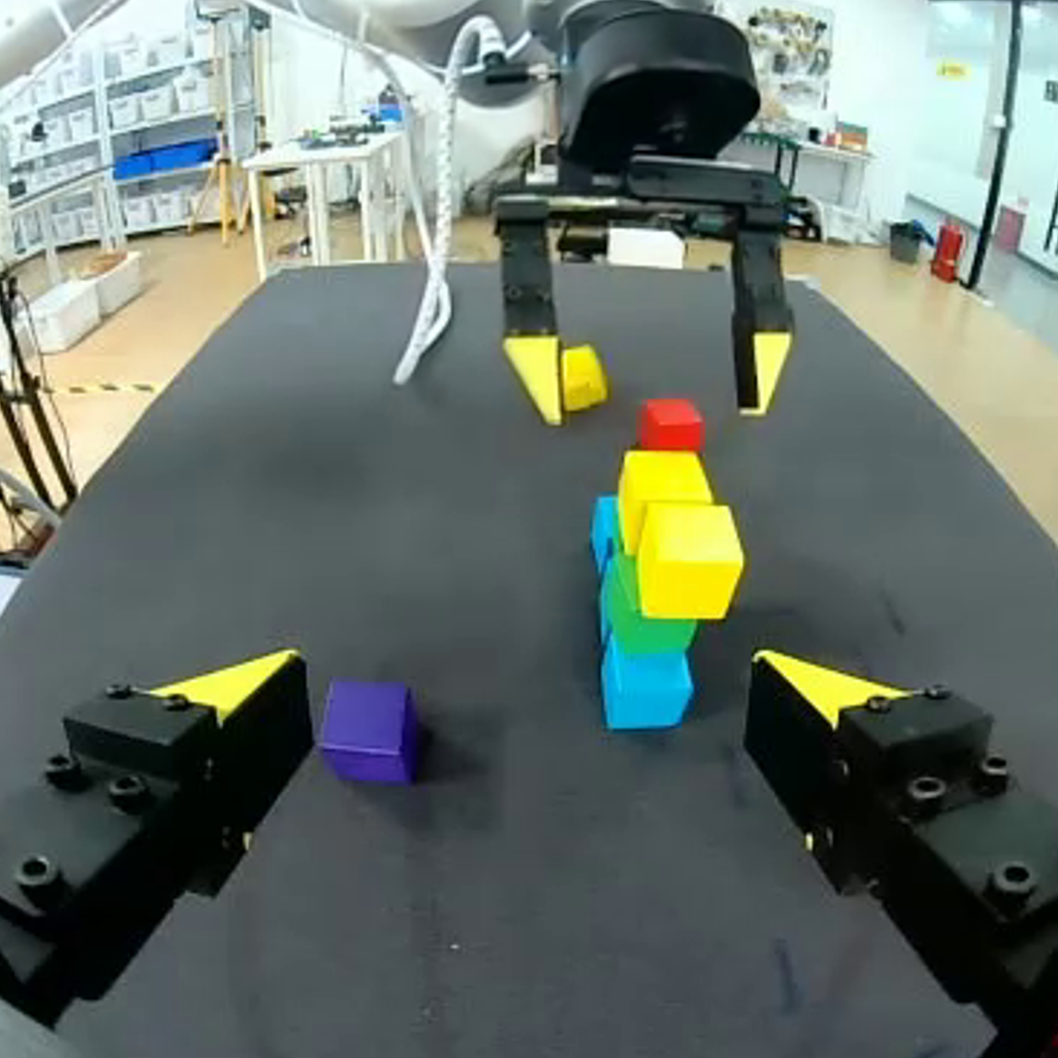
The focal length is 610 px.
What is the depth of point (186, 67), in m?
3.126
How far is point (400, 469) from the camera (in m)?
0.370
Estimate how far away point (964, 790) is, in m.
0.052
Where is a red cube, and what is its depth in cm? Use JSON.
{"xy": [669, 423], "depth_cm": 37.5}
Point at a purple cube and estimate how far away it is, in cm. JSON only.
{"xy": [368, 735], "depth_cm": 19.1}
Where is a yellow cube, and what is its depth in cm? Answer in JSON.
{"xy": [689, 562], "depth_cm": 19.2}
